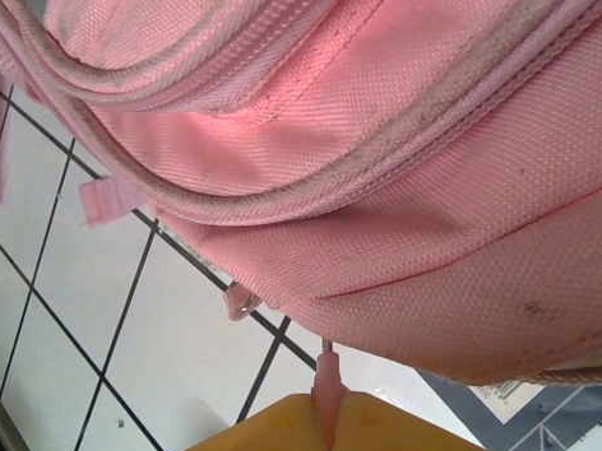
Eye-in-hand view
**Identify the one closer to the camera: the surface at x=185, y=443 or the surface at x=51, y=308.**
The surface at x=185, y=443.

**Assess if the surface at x=220, y=408 is at a larger distance from the camera than the surface at x=390, y=390.**
Yep.

**Is the separation between the surface at x=58, y=298 and the camera under 0.18 m?**
Nope.

**From this vantage point, how far off is the surface at x=258, y=387 in m?**
0.224 m.

**If I'm looking through this camera, how far away is the surface at x=10, y=161 in m?**
0.377 m.

